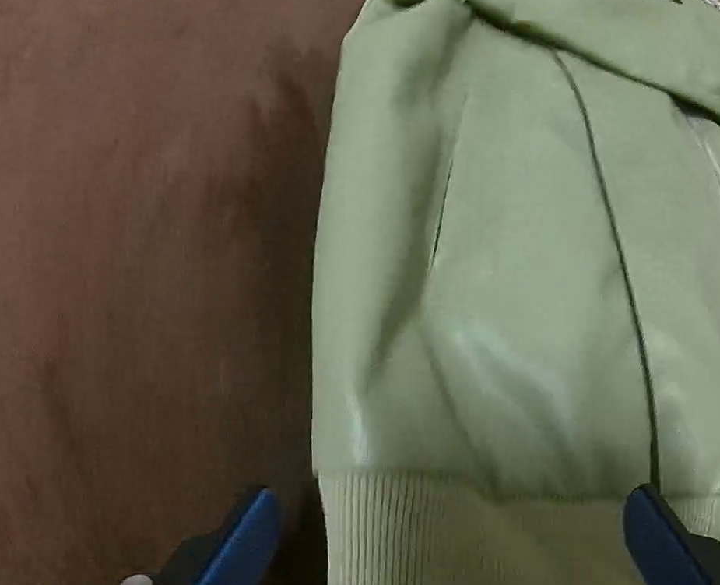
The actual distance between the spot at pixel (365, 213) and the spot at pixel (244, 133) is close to 9.6 centimetres.
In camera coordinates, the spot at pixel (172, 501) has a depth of 12.5 centimetres.
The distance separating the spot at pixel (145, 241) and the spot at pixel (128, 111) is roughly 8.5 centimetres.
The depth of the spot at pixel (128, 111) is 20.4 centimetres.
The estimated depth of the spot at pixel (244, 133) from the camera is 20.4 centimetres.
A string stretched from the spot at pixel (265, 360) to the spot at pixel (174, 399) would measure 3.3 centimetres.
